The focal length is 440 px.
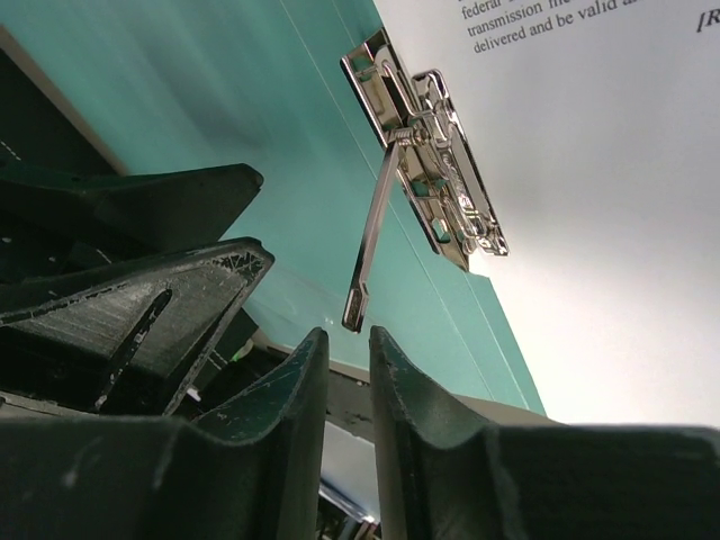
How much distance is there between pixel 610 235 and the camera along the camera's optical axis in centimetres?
13.2

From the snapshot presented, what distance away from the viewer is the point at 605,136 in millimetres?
112

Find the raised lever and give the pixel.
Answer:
[371, 248]

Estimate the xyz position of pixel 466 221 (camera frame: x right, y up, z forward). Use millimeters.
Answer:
(38, 19, 157)

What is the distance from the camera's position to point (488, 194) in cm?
14.5

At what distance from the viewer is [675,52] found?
92mm

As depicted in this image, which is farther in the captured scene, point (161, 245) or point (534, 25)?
point (161, 245)

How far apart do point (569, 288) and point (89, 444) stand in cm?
15.6

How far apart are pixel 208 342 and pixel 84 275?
0.149 feet

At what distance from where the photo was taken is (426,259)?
0.20 metres

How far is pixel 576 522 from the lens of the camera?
0.096 feet

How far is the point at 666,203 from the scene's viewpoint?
11.5cm

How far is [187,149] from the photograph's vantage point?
250 millimetres

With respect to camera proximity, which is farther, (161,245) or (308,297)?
(308,297)

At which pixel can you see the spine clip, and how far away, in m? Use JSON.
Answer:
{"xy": [433, 191], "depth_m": 0.154}

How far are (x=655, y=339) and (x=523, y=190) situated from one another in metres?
0.07

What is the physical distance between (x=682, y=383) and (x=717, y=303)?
0.146 ft

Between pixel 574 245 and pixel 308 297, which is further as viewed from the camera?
pixel 308 297

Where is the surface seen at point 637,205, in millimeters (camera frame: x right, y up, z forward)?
(76, 19, 120)
